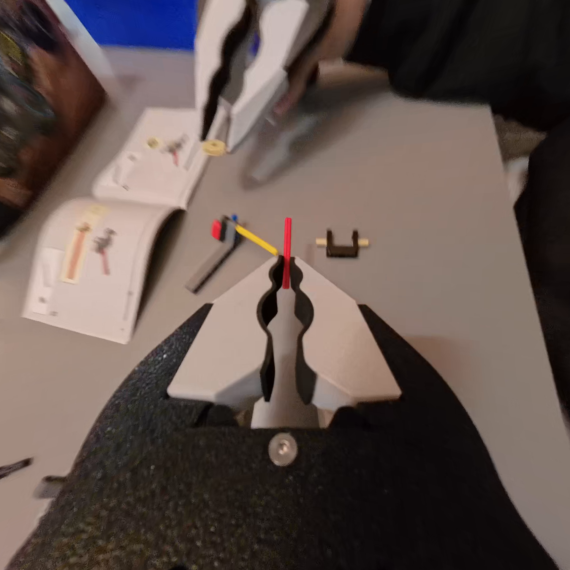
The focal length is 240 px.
I want to know how far the surface at (247,12) is from the camera. Answer: 0.166 m
Guess how far the thin red axle at pixel (287,243) is from the lens. Answer: 0.152 m
What is the depth value of the open instruction booklet at pixel (92,271)? Answer: 0.193 m
In this picture, how far from the camera is the grey table at pixel (401,185)? Answer: 0.208 m
From where this photo was taken, how far away is the black U-shaped bracket at pixel (341,250)? Answer: 0.183 m
